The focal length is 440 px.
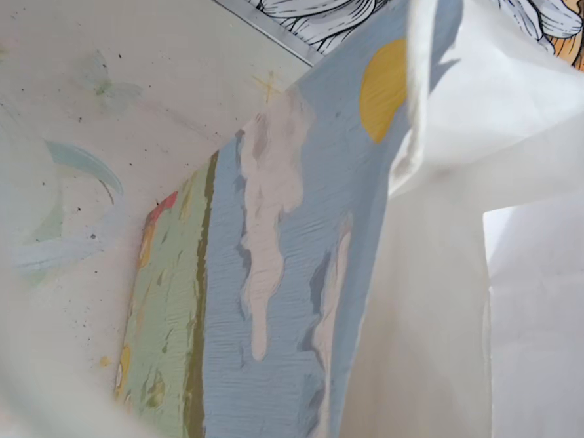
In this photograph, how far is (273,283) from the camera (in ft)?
0.439

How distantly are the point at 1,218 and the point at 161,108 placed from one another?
0.447 ft

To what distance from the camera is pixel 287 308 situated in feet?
0.405

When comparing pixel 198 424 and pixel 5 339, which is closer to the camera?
pixel 198 424

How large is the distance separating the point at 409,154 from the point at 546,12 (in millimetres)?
416

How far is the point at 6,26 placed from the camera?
325mm

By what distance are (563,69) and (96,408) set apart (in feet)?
0.982

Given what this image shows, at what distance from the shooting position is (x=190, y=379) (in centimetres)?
17.3

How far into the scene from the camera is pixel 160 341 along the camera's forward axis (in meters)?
0.222

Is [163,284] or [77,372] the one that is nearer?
[163,284]

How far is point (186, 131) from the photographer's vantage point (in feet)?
1.229

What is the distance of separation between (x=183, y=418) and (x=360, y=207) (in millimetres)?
111

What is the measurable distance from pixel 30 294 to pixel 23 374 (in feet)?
0.146

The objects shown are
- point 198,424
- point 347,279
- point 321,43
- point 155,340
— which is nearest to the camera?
point 347,279

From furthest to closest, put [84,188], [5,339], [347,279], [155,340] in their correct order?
1. [84,188]
2. [5,339]
3. [155,340]
4. [347,279]

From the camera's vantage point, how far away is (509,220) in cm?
19.9

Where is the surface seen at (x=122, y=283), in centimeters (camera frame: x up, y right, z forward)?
(-4.3, -11.5, 31.5)

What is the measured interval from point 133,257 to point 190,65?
16.5 cm

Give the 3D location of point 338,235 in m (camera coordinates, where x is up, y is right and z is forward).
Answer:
(-0.004, 0.012, 0.111)

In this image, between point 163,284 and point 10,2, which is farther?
point 10,2

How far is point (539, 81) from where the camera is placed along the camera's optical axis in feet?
0.524

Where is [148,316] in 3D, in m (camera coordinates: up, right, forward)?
(-0.053, -0.081, 0.260)

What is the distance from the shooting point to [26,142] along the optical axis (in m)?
0.310
